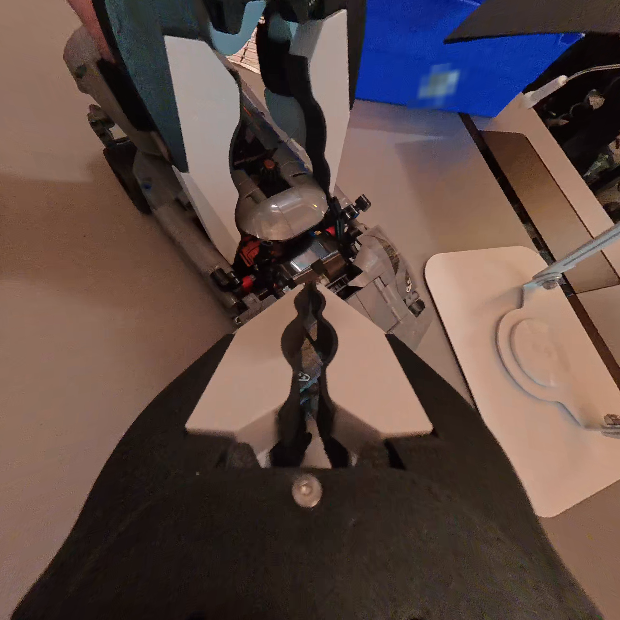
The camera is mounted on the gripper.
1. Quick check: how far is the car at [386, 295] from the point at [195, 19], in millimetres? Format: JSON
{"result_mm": 150}
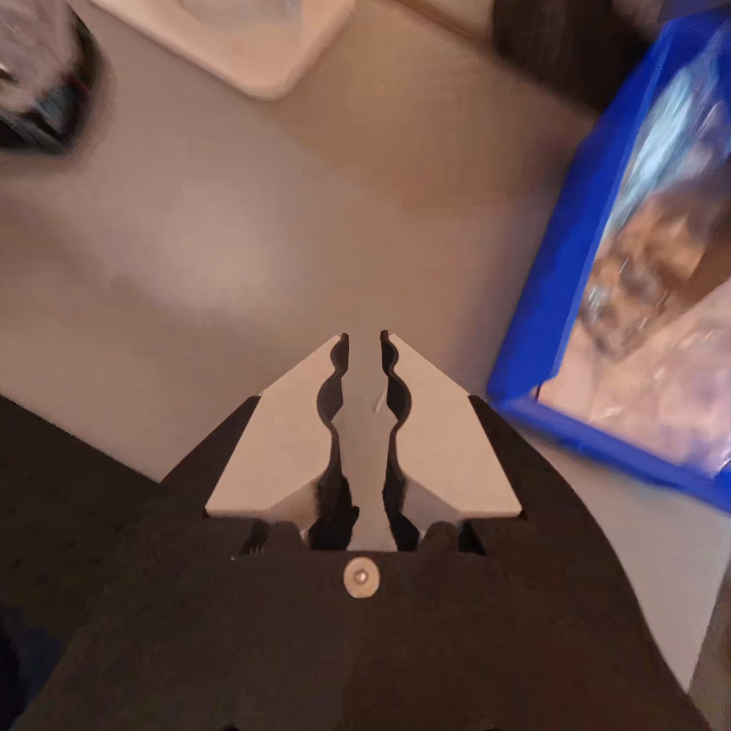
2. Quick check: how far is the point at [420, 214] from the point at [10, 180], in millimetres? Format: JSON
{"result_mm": 345}
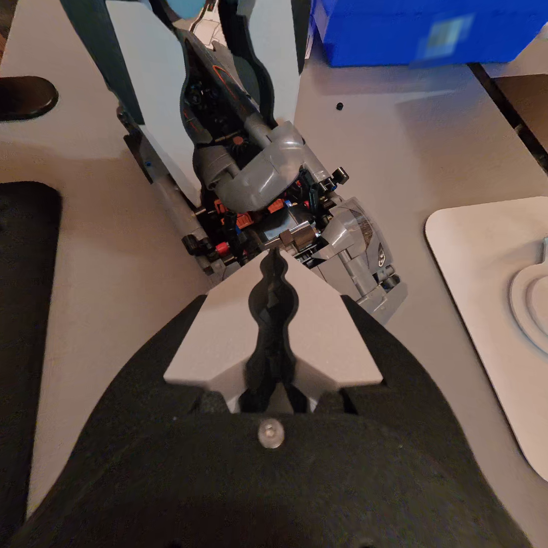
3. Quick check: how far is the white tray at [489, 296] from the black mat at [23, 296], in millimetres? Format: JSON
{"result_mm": 370}
